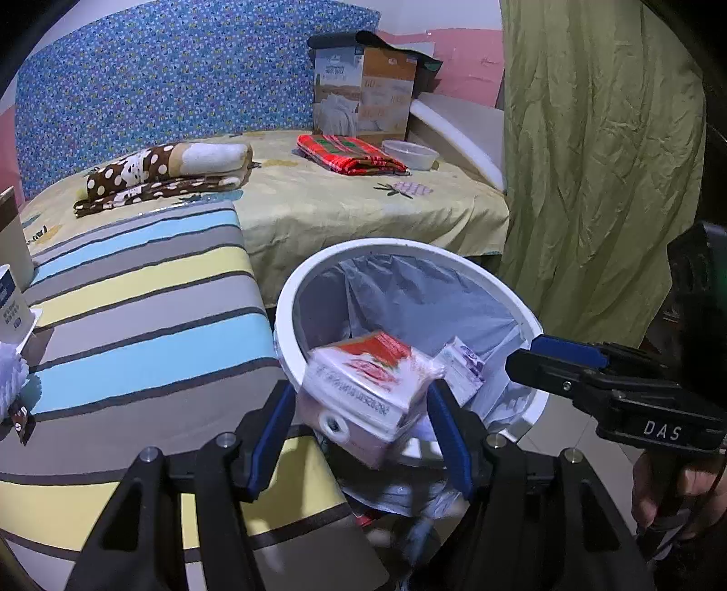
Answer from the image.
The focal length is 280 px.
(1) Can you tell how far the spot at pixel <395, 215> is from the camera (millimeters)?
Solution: about 607 mm
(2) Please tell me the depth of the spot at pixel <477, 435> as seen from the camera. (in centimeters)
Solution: about 7.8 cm
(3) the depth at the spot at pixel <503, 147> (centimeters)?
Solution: about 72.4 cm
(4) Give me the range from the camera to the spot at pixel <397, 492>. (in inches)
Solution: about 7.3 in
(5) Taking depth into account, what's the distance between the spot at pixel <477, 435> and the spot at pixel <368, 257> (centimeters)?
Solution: about 24.8 cm
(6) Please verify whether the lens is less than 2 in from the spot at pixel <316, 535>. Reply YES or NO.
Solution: NO
